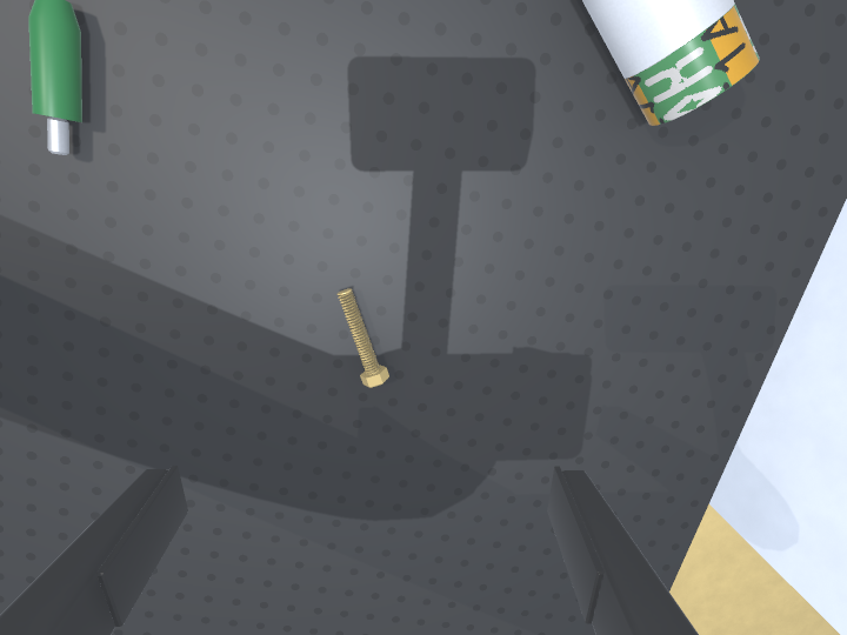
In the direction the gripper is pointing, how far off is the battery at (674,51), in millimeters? about 64 mm
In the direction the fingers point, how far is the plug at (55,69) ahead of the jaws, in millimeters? about 71 mm
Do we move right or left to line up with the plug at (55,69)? left
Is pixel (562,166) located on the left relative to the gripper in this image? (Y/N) N
